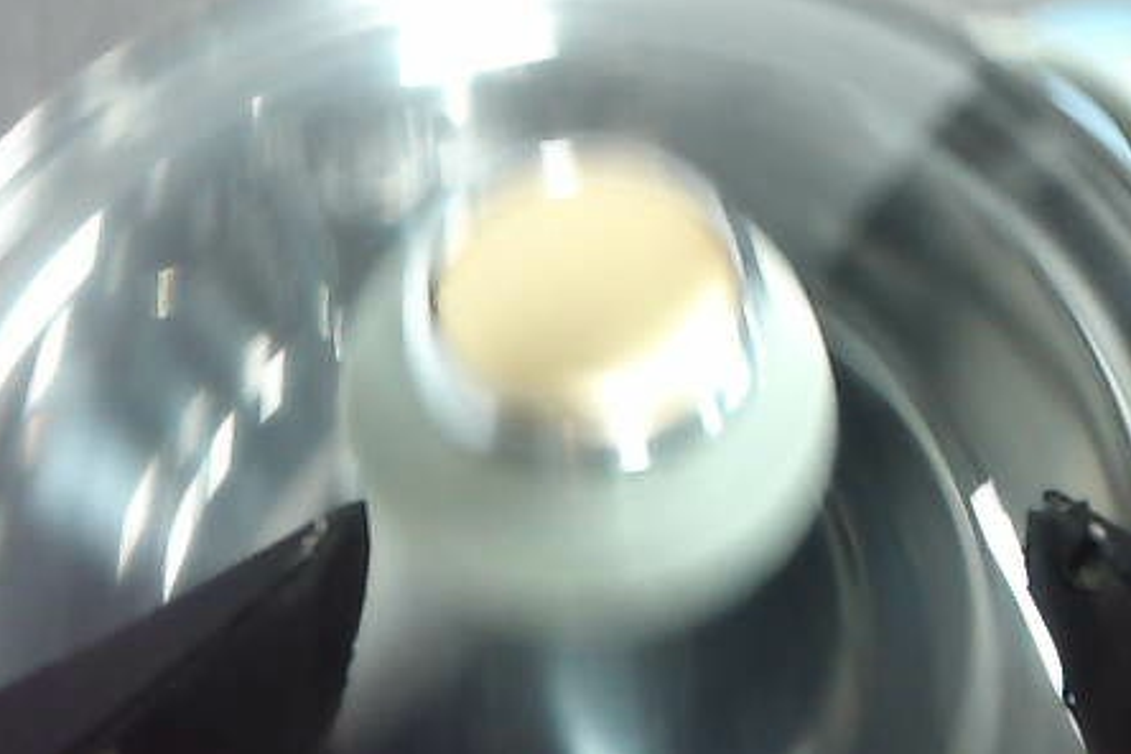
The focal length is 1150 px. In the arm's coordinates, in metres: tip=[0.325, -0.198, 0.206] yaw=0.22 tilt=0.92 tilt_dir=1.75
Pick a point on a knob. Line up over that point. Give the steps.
Knob: at (597, 362)
Spot straight below the gripper: (693, 610)
Gap right in the picture ~ -0.014 m
Gap up in the picture ~ 0.021 m
Picture right, in the arm's axes = (cos(yaw), sin(yaw)) = (cos(0.22), sin(0.22)) = (0.976, 0.218)
Picture up, in the arm's axes = (-sin(yaw), cos(yaw)) = (-0.218, 0.976)
Move = gap right * picture right + gap up * picture up = -0.014 * (0.976, 0.218) + 0.021 * (-0.218, 0.976) = (-0.018, 0.017) m
Target = tip + move = (0.325, -0.198) + (-0.018, 0.017) = (0.307, -0.181) m
Length of the move = sqrt((-0.018)**2 + 0.017**2) = 0.025 m
Lined up to begin with (within 0.02 m)? 0.025 >= 0.02, so no
